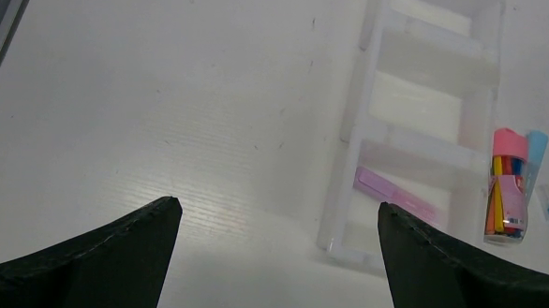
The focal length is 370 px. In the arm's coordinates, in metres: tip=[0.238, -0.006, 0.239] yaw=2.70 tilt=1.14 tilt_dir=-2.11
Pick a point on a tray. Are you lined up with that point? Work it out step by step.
Tray: at (363, 80)
Where the gripper would land, going straight down: (237, 238)
Error right in the picture ≈ 0.106 m
Error up in the picture ≈ 0.146 m
Picture right, in the arm's axes = (cos(yaw), sin(yaw)) = (cos(2.70), sin(2.70)) = (-0.904, 0.427)
Picture up, in the arm's axes = (-sin(yaw), cos(yaw)) = (-0.427, -0.904)
Move = error right * picture right + error up * picture up = 0.106 * (-0.904, 0.427) + 0.146 * (-0.427, -0.904) = (-0.158, -0.087) m
Target = tip + move = (0.238, -0.006) + (-0.158, -0.087) = (0.080, -0.093) m
Length of the move = sqrt((-0.158)^2 + (-0.087)^2) = 0.180 m
Lined up (within 0.02 m)? 0.180 >= 0.02, so no
